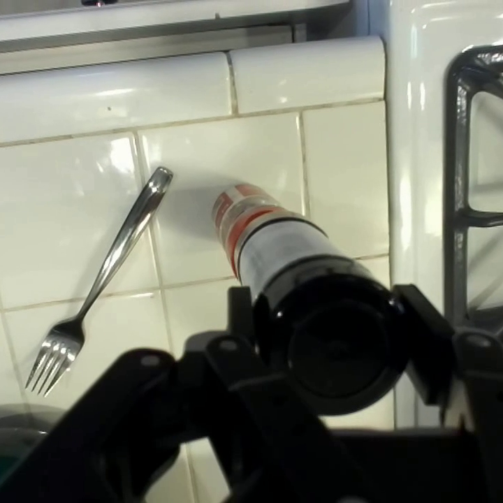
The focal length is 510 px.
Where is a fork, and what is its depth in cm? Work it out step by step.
Location: (109, 271)
Edges: (31, 391), (173, 176)
Apparent size = √((173 - 31)² + (391 - 176)²) = 258 px
Physical size ≈ 18.1 cm
Depth = focal length · physical size / apparent size = 510 · 18.1 / 258 = 35.8 cm
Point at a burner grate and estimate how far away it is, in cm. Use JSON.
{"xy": [460, 175], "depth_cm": 37.2}
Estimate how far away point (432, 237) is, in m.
0.387
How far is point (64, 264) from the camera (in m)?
0.353
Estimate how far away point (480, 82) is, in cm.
34.8
